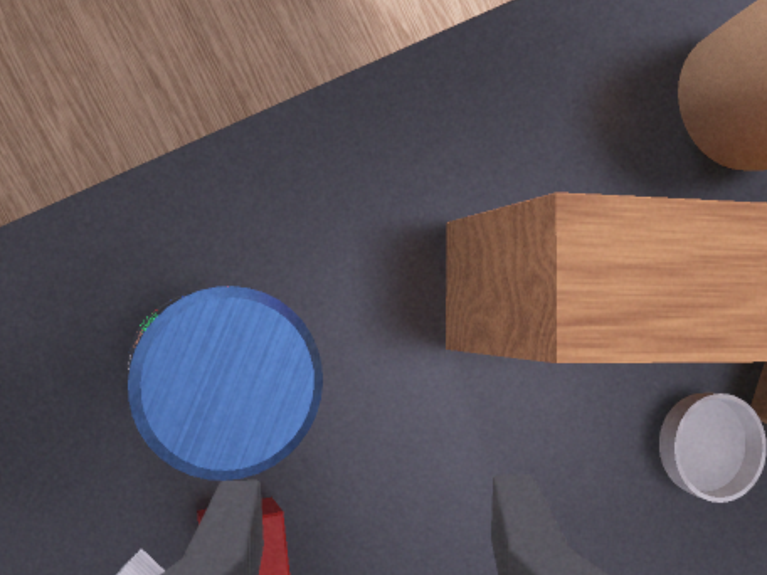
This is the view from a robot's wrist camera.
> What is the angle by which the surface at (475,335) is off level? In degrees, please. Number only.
90
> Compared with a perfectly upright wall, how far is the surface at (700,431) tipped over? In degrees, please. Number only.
90
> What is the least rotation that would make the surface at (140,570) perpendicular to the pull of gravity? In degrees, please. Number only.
23
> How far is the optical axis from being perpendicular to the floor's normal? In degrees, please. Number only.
75
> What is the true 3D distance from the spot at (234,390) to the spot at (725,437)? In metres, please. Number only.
0.306
